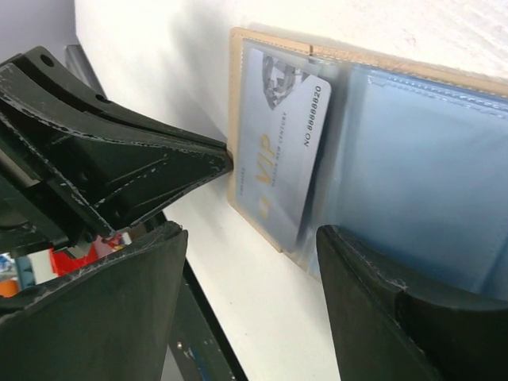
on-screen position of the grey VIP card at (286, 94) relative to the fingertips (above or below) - Above.
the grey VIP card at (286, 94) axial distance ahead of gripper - 2.0 inches.
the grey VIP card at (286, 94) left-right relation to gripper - Right.
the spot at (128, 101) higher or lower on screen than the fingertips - Higher.
